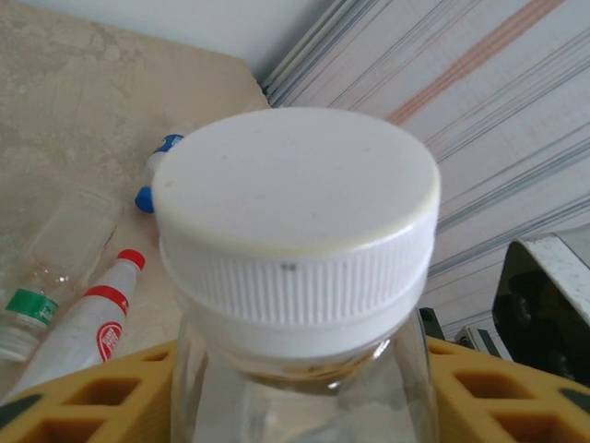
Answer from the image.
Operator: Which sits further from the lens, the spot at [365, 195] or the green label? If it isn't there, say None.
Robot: the green label
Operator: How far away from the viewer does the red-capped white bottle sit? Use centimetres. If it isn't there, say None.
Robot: about 31.5 centimetres
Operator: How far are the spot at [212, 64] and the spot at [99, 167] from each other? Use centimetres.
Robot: about 39.3 centimetres
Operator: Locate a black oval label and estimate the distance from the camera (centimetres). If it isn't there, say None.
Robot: None
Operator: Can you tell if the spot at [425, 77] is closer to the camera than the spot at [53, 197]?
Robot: no
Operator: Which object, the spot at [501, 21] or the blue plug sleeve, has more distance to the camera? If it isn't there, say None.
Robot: None
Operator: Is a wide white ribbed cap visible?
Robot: yes
